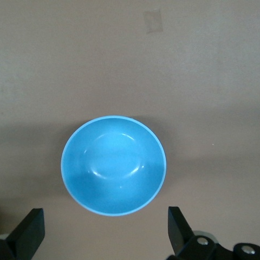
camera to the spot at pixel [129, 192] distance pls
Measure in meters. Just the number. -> 0.306
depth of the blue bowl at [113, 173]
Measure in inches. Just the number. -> 12.5
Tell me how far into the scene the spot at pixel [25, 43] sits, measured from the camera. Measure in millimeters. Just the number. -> 285
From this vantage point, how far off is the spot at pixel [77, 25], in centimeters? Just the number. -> 28.6
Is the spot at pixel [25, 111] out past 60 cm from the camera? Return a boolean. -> false
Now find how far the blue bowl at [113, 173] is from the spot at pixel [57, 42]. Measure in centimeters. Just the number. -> 20.5
